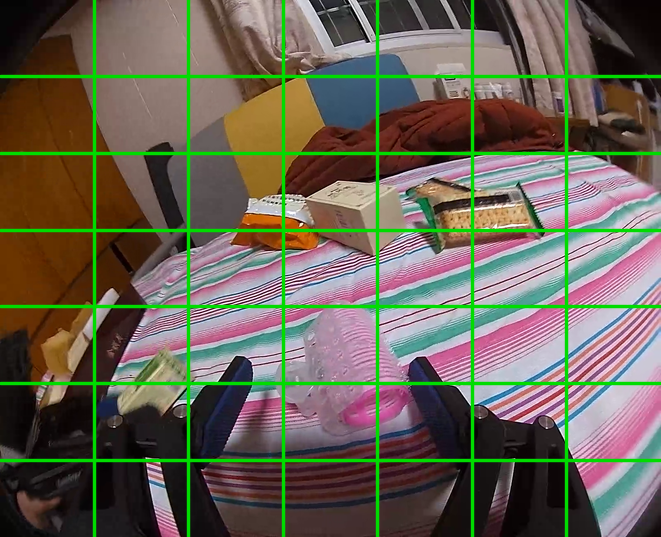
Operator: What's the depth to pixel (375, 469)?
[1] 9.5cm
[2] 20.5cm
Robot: 1
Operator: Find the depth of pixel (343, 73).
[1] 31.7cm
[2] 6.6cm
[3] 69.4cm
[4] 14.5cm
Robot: 3
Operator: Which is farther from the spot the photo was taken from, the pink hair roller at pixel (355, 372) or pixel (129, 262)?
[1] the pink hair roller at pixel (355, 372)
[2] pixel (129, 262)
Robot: 2
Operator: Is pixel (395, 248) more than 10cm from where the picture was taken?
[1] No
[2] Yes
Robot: 2
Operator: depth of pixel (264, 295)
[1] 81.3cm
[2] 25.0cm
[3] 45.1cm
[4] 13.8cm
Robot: 2
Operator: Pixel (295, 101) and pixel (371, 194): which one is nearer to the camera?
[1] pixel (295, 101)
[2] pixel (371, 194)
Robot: 2
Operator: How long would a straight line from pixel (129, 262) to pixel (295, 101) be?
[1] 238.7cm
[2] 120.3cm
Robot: 2
